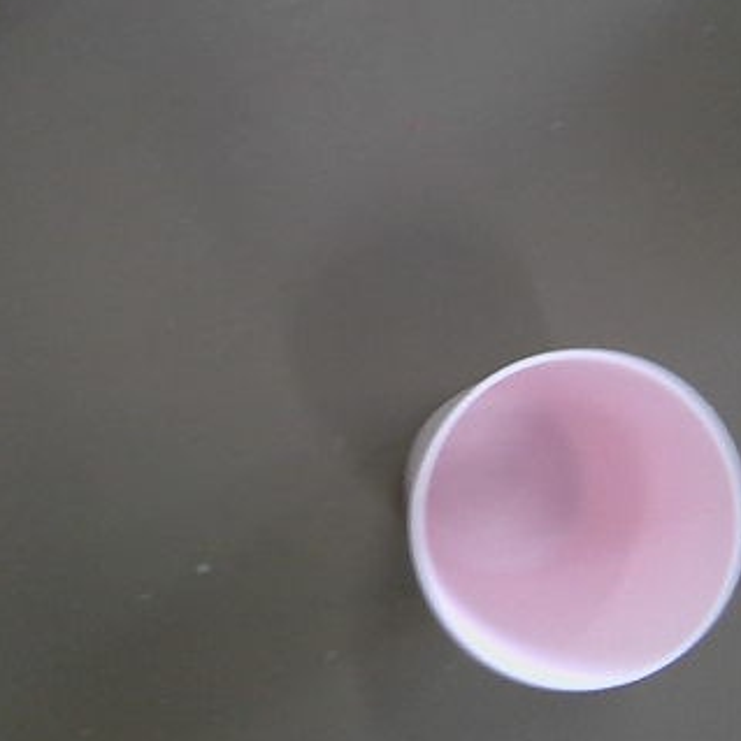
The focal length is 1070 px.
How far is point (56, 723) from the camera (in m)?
0.318
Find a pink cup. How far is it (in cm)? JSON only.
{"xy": [579, 486], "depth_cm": 32.2}
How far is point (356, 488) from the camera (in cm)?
32.6
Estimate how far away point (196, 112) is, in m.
0.337
